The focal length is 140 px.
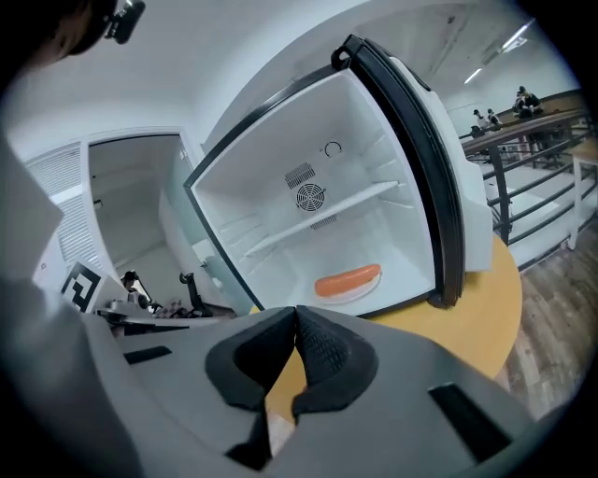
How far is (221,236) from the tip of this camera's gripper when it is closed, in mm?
256

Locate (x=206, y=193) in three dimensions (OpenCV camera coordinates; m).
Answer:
(-0.215, -0.101, 0.288)

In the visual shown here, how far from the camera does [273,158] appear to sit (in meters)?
0.335

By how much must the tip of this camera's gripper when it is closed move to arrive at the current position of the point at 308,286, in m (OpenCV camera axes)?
(0.043, 0.111, 0.347)

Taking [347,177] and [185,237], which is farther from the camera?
[185,237]

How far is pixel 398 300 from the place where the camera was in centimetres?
23.9

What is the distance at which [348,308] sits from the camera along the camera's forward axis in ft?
0.956

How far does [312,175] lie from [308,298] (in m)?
0.359

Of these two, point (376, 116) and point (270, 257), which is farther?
point (270, 257)

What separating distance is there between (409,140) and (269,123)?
21.7 centimetres

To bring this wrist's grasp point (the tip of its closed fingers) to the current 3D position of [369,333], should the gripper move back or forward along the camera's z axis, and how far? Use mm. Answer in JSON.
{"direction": "back", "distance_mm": 45}

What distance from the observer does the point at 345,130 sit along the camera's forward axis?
11.89 inches

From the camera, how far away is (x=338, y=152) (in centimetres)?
35.6

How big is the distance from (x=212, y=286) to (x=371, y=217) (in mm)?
1981

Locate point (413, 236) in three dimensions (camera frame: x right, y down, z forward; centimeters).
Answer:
(22.8, 0.0, 23.4)

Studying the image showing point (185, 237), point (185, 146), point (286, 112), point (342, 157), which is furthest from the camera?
point (185, 237)

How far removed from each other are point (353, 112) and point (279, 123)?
13.9cm

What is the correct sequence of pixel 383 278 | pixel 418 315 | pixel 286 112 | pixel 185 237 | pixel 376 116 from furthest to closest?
pixel 185 237
pixel 383 278
pixel 418 315
pixel 286 112
pixel 376 116

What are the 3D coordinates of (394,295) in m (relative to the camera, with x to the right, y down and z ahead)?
(0.204, 0.124, 0.251)

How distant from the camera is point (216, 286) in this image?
1617 millimetres

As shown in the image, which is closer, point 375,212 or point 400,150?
point 400,150

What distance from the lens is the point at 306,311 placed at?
9.6 cm

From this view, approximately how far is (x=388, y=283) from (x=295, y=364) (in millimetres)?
288

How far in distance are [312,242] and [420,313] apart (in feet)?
1.172

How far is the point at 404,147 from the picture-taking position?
6.09 inches

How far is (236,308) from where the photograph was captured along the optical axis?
1.670 meters

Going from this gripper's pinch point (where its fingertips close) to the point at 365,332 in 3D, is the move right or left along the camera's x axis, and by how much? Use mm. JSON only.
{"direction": "right", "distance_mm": 44}
